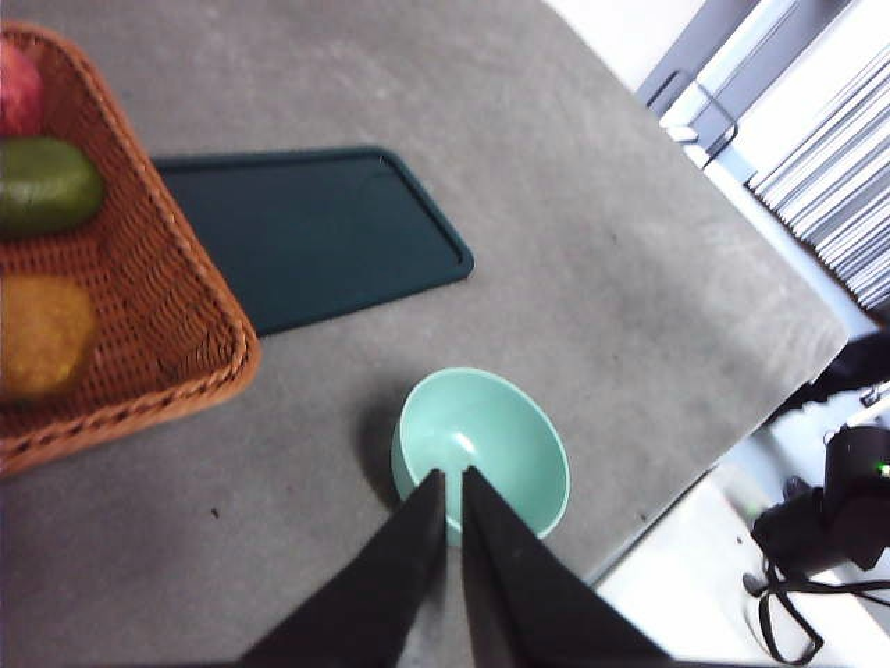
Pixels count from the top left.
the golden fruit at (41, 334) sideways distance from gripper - 7.8 in to the left
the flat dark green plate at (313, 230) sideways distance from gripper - 4.5 in to the left
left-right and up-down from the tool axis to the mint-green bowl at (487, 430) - 0.8 in to the right, 5.9 in down
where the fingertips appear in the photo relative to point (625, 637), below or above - above
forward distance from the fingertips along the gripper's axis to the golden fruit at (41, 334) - 7.0 in
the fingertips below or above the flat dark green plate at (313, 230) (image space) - below
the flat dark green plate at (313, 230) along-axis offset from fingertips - 15.6 in
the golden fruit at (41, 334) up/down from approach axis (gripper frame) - 1.4 in down
